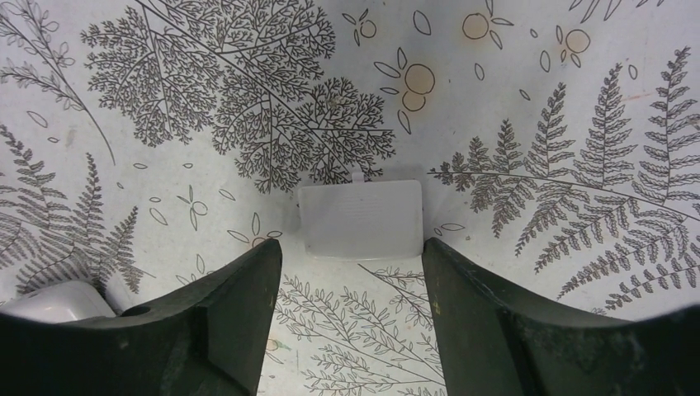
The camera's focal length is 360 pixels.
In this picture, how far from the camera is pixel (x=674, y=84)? 4.7 in
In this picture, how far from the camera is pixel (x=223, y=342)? 3.4 in
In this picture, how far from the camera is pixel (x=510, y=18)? 4.6 in
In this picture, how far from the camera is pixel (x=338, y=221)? 5.9 in
